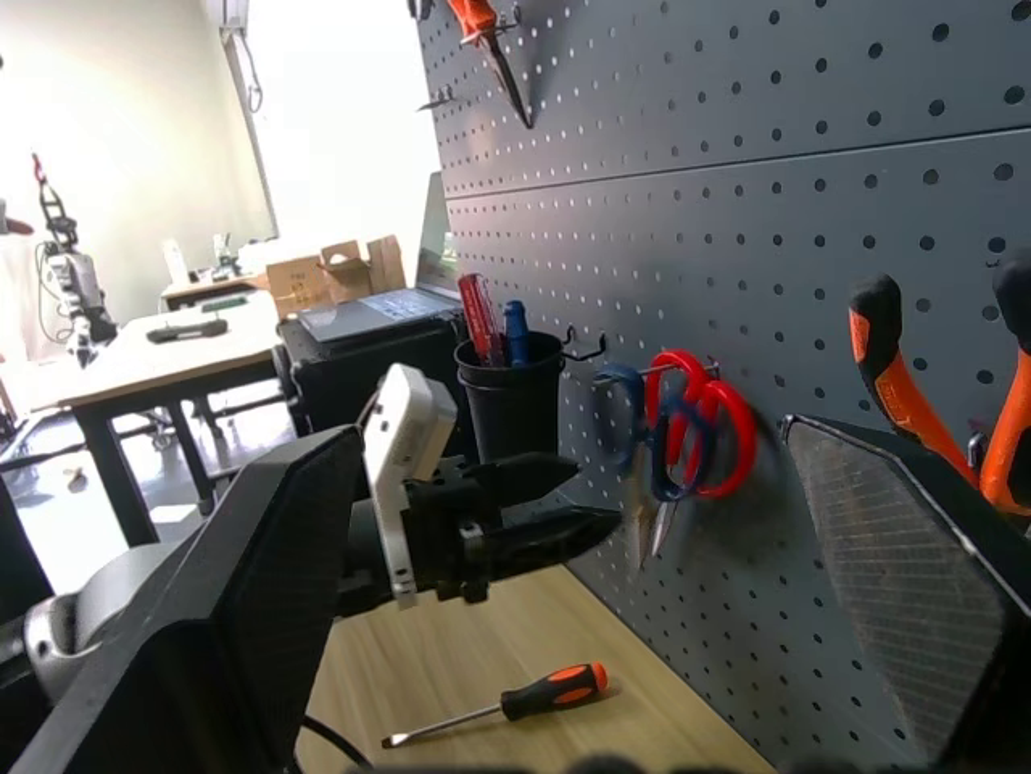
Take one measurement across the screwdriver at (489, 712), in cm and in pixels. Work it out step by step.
Real size ≈ 18.0 cm
Edges: (387, 747), (606, 674)
Apparent size = sqrt((606 - 387)^2 + (747 - 674)^2) = 231 px
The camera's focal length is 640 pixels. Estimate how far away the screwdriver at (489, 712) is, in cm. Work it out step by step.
Distance = focal length * real size / apparent size = 640 * 18.0 / 231 = 49.9 cm
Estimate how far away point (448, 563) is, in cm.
31.8
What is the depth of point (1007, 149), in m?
0.20
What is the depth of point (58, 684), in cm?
28.6
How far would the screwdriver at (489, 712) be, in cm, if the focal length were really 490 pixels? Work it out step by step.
Distance = focal length * real size / apparent size = 490 * 18.0 / 231 = 38.2 cm
